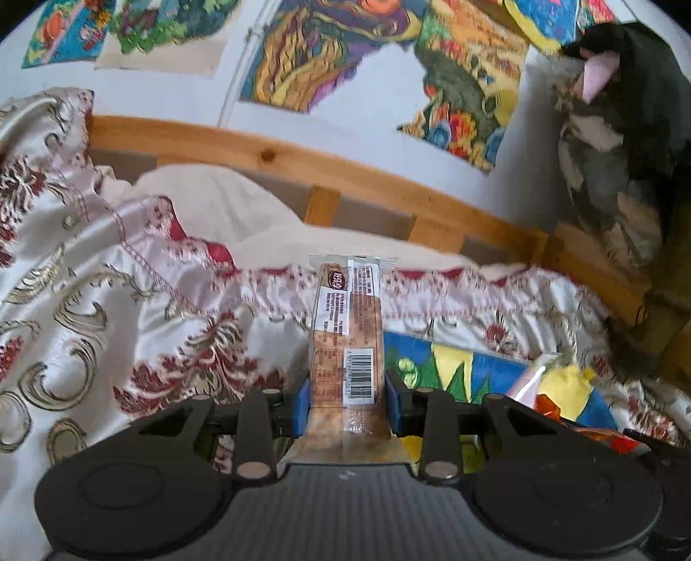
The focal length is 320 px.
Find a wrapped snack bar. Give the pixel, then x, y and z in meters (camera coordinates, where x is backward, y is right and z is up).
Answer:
(348, 328), at (-0.149, 0.000, -0.013)

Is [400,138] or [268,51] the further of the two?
[400,138]

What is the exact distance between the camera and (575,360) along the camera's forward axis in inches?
14.97

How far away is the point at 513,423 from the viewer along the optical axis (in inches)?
3.15

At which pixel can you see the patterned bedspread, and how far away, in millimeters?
(108, 302), 226 millimeters

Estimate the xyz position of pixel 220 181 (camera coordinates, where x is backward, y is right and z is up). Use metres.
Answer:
(-0.415, -0.186, 0.172)

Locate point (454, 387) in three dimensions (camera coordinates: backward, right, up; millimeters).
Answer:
(-330, 117, -96)

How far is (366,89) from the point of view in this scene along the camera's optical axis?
0.481m

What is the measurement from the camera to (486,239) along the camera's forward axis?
1.979ft

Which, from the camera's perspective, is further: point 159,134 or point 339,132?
point 339,132

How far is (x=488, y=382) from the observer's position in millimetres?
340

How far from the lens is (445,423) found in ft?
0.264

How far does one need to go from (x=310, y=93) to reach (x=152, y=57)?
0.305m

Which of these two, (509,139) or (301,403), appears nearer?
(301,403)

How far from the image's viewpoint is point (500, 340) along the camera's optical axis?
43.5 centimetres

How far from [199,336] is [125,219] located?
156 mm

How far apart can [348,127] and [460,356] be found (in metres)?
0.423

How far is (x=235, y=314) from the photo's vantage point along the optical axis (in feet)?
1.064

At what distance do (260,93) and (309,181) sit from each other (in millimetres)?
186
